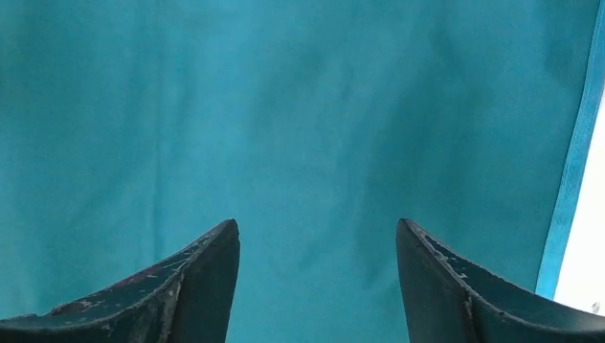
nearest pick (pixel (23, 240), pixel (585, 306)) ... Pixel (585, 306)
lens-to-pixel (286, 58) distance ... 222 mm
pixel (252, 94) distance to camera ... 234 mm
